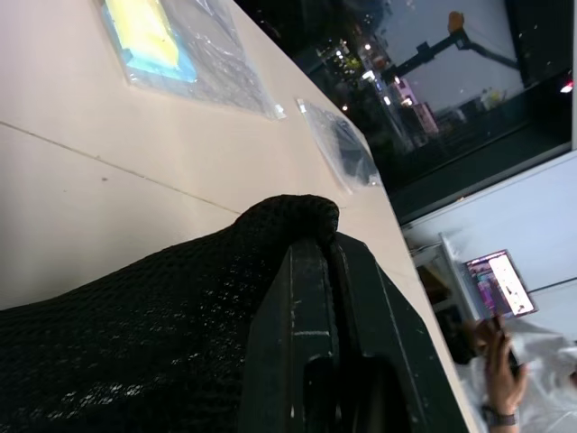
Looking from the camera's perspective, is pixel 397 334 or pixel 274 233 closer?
pixel 397 334

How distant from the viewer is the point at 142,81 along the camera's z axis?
26.6 cm

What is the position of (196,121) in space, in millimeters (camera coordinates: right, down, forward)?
(-80, -83, 310)

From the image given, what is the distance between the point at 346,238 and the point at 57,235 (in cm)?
15.1

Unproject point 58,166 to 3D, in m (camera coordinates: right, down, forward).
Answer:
(-0.121, -0.027, 0.186)

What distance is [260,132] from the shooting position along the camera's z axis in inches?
15.74

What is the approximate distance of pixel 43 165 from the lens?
0.590 feet

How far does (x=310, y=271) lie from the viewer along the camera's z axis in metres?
0.07

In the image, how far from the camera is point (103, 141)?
0.712 feet

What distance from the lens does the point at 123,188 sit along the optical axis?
21.5cm

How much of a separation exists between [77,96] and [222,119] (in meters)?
0.15

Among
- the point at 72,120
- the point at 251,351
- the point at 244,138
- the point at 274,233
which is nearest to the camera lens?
the point at 251,351

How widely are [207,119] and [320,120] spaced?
12.03 inches

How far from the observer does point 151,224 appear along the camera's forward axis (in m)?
0.22

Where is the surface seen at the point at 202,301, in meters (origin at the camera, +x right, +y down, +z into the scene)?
(-0.026, 0.025, 0.105)

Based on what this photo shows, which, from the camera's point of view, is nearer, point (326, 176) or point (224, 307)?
point (224, 307)

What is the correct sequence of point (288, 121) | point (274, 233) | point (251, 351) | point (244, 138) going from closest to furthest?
point (251, 351), point (274, 233), point (244, 138), point (288, 121)

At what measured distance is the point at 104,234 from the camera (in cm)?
19.1

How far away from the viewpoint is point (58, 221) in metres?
0.17

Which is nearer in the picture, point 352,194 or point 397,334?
point 397,334

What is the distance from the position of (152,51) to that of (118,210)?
13.6cm

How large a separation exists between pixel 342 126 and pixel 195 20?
364mm

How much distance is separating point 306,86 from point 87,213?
518 millimetres
